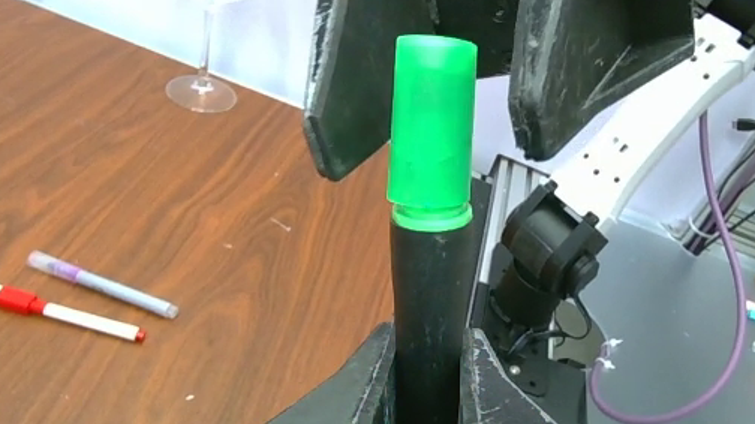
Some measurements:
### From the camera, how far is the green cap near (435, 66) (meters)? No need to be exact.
0.10

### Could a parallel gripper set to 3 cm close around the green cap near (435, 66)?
yes

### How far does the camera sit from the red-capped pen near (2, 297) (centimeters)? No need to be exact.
42

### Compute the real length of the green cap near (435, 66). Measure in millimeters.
35

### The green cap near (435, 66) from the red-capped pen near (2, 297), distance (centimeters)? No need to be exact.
47

